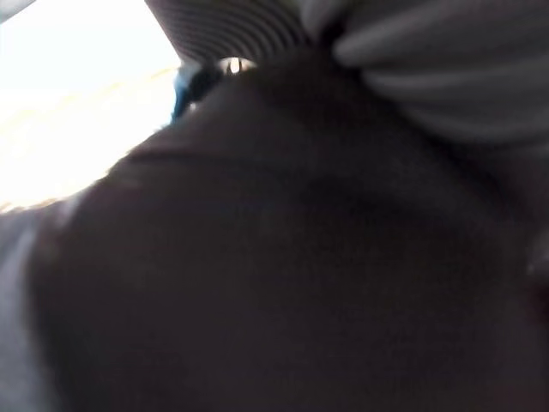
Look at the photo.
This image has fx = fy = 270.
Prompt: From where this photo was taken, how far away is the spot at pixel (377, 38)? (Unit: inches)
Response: Around 2.1 inches.

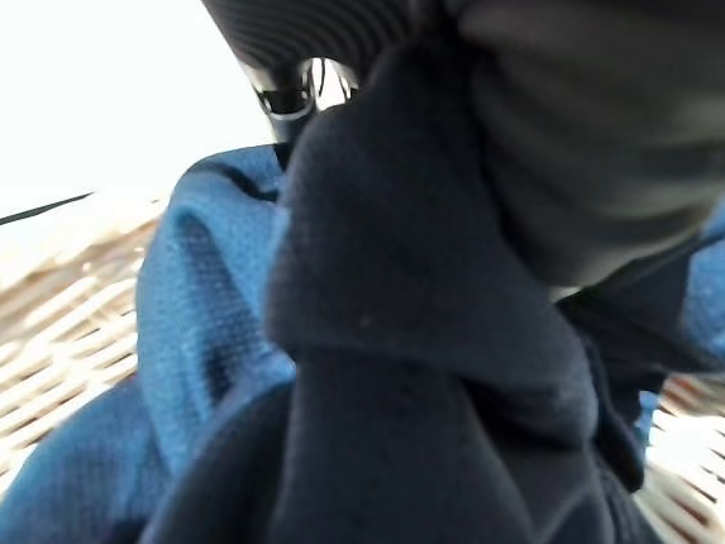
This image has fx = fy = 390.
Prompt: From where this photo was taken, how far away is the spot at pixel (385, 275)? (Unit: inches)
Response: Around 2.5 inches.

